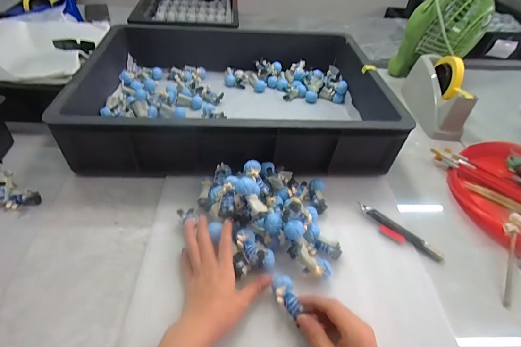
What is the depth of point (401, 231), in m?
0.451
